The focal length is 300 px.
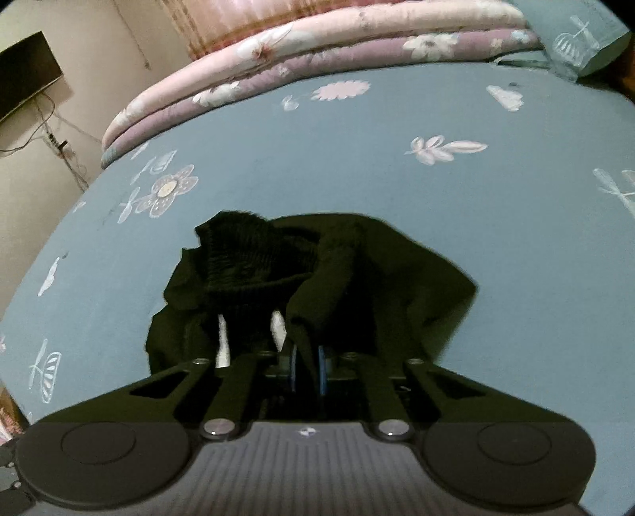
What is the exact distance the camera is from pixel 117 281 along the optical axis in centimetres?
43.8

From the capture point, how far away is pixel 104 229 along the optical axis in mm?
602

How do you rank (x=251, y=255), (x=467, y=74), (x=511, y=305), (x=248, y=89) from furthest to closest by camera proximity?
(x=248, y=89) > (x=467, y=74) > (x=511, y=305) > (x=251, y=255)

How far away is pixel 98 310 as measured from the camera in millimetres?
410

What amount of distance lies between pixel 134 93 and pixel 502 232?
268.9 centimetres

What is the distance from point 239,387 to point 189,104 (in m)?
1.13

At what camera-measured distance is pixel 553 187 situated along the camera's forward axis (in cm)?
27.4

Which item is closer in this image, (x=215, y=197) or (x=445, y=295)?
(x=445, y=295)

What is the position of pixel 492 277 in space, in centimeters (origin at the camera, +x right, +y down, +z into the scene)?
(17.3, 0.3, 24.3)

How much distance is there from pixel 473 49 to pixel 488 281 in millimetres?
796

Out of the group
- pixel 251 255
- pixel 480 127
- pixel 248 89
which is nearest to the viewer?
pixel 251 255

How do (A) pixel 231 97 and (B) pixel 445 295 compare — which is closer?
(B) pixel 445 295

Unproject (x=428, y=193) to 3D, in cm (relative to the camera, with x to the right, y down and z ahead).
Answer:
(14.5, -9.8, 33.2)

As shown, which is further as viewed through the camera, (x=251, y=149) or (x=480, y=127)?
(x=251, y=149)

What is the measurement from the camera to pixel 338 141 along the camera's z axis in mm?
468

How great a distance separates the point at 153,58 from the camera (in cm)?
191.1

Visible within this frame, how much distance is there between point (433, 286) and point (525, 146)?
0.33 m

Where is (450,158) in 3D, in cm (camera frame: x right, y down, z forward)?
(19.7, -16.2, 36.0)

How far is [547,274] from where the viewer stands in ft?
0.73

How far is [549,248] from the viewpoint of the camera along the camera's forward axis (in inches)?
9.25

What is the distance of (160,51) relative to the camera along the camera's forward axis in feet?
6.33

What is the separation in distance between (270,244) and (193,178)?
1.558 feet

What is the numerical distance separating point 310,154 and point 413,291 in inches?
13.52
